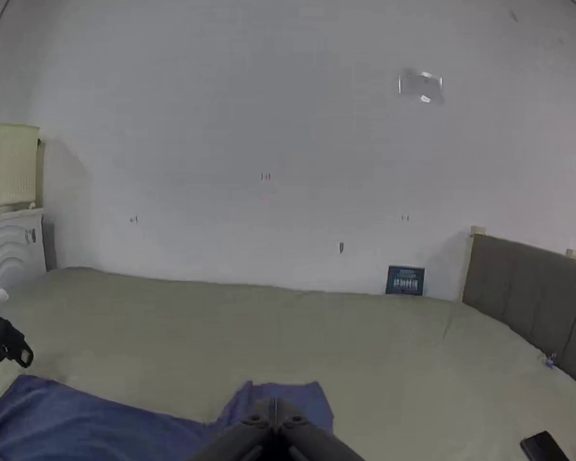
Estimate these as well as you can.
Operator: At what distance from the camera does the spot at pixel x=147, y=337 appear (cm)?
Robot: Roughly 57.0cm from the viewpoint.
Operator: farther from camera: the spot at pixel x=138, y=439 or the spot at pixel x=140, y=135?
Robot: the spot at pixel x=140, y=135
Operator: Estimate how far the spot at pixel x=280, y=82 lies from the spot at pixel x=138, y=439 in the physical scene. [cm]
Robot: About 126.8cm.
Operator: How far away from the viewer does the spot at pixel x=199, y=159 sit (cm)?
Robot: Approximately 114.5cm.
Operator: Is the spot at pixel x=178, y=292 out past 50cm from the camera?
Robot: Yes
Operator: What's the camera depth reading for the spot at pixel x=172, y=163 (cm)?
Robot: 115.2cm.
Operator: Is the gap between the camera and the spot at pixel x=280, y=82 smaller than 48cm?
Robot: No
Operator: What's the length of the vector from the spot at pixel x=172, y=163 to the spot at pixel x=178, y=292 (cm)?
Robot: Straight line: 58.8cm.
